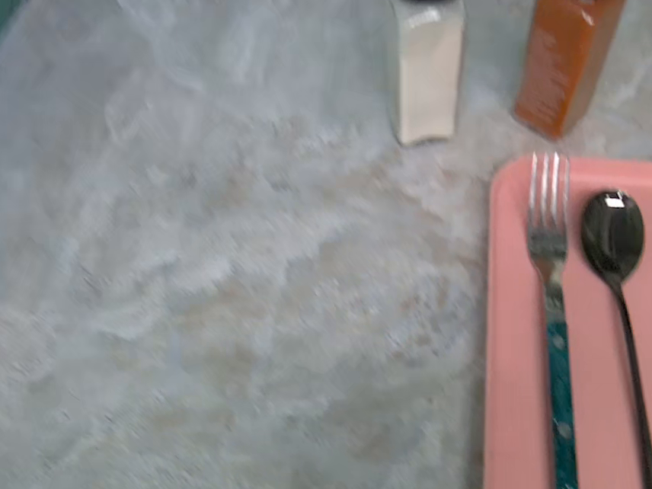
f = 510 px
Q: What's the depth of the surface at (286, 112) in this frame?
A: 402 mm from the camera.
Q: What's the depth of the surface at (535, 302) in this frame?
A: 281 mm from the camera.
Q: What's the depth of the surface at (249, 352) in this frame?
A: 292 mm from the camera.
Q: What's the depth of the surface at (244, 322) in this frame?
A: 304 mm from the camera.
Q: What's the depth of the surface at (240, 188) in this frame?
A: 364 mm from the camera.
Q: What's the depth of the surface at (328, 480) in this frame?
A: 244 mm from the camera.
